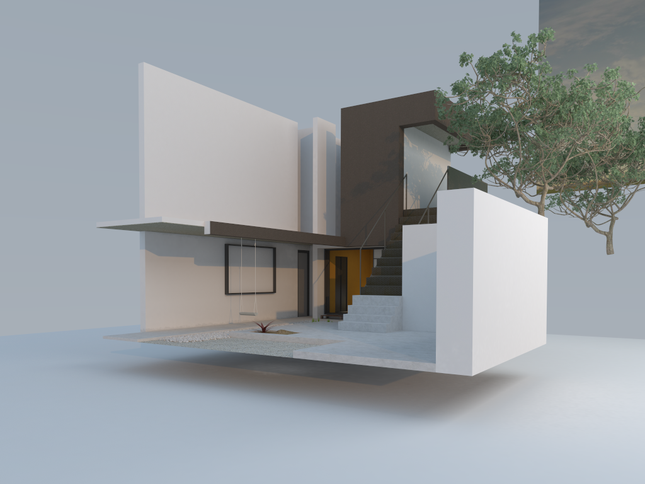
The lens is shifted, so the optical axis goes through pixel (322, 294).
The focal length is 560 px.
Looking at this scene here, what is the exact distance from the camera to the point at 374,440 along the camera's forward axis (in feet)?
21.0

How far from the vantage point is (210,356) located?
13264 millimetres

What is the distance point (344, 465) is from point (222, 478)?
122 centimetres

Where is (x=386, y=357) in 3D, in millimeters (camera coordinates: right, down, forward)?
(905, 884, 7876)

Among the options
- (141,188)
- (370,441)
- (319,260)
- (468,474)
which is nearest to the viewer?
(468,474)

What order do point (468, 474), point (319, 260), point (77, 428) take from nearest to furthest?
point (468, 474) → point (77, 428) → point (319, 260)

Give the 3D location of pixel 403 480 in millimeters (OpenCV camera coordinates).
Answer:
(749, 1720, 5146)

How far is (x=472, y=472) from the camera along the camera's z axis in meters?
5.35

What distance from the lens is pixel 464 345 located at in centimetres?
705

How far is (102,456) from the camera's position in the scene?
5.82 m

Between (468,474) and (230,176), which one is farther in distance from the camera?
(230,176)

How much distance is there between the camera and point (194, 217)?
43.3 ft

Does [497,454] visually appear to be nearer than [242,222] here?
Yes

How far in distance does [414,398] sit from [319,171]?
921 centimetres

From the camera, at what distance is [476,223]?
23.1 ft

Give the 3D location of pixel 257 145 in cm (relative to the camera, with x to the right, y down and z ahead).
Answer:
(-176, -404, 1506)

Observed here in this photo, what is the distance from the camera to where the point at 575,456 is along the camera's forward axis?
5.84 m

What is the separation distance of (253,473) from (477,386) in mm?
5499

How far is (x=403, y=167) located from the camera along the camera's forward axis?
47.5 ft

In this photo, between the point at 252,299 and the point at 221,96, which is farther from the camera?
the point at 252,299

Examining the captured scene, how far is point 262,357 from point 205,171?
185 inches

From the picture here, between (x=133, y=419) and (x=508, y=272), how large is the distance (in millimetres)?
5709

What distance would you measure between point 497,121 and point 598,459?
8643mm
